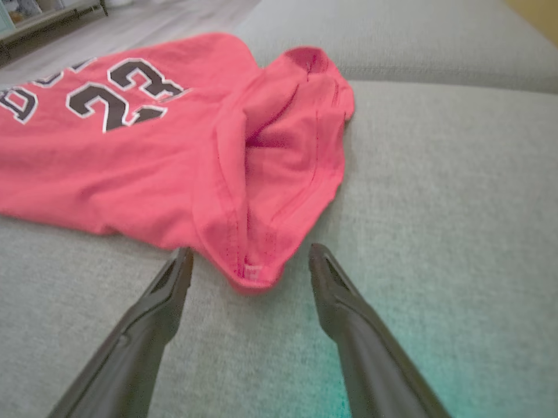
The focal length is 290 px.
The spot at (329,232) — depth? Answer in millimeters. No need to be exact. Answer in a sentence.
I'd say 139 mm.
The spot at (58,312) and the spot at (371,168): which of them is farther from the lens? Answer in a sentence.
The spot at (371,168) is further away.
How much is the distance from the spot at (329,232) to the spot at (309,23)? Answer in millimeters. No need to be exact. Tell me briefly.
Roughly 469 mm.
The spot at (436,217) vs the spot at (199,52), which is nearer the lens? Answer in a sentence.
It looks like the spot at (436,217) is nearer.
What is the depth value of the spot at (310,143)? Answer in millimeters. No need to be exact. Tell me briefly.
Somewhere near 167 mm.
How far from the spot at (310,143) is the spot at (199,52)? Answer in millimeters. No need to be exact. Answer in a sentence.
It's about 193 mm.
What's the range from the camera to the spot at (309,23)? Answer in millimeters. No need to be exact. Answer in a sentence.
I'd estimate 490 mm.
